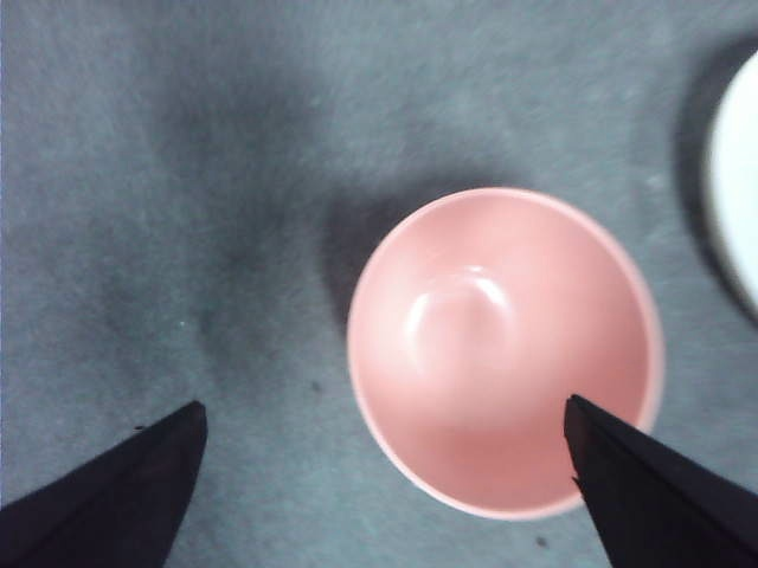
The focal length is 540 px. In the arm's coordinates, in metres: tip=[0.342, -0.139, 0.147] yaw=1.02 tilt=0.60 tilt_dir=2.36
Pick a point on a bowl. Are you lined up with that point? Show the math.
Bowl: at (503, 348)
Spot straight below the gripper: (362, 411)
Gap right in the image ≈ 0.072 m
Gap up in the image ≈ 0.028 m
Image right, in the arm's axes = (cos(yaw), sin(yaw)) = (cos(1.02), sin(1.02)) = (0.523, 0.852)
Image up, in the arm's axes = (-sin(yaw), cos(yaw)) = (-0.852, 0.523)
Move = gap right * image right + gap up * image up = 0.072 * (0.523, 0.852) + 0.028 * (-0.852, 0.523) = (0.014, 0.076) m
Target = tip + move = (0.342, -0.139) + (0.014, 0.076) = (0.356, -0.063) m
Distance to move = sqrt(0.014^2 + 0.076^2) = 0.077 m
Lined up (within 0.02 m)? 0.077 >= 0.02, so no
